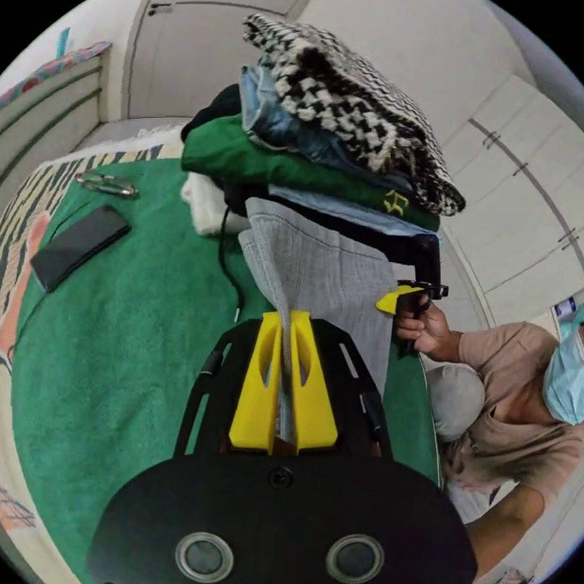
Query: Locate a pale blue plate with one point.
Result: can't see any pale blue plate
Query: The green blanket @ (127, 325) is how far from the camera (centimeters)? Round it. Number only.
Result: 23
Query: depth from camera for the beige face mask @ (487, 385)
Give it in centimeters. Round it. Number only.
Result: not in this picture
